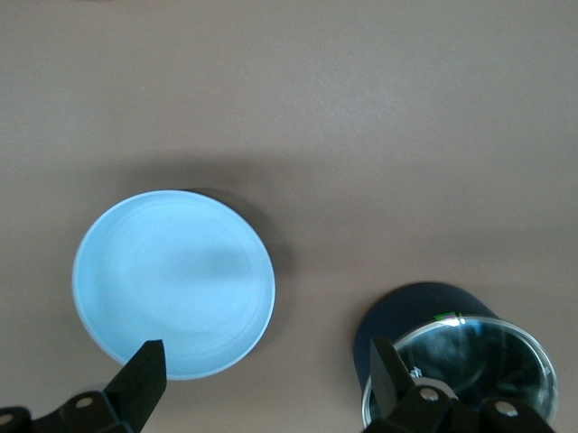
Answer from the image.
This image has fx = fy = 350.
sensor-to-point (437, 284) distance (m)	0.37
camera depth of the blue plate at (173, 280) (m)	0.37
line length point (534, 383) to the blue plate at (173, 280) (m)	0.35
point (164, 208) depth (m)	0.35
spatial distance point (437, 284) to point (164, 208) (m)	0.30
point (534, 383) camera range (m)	0.30
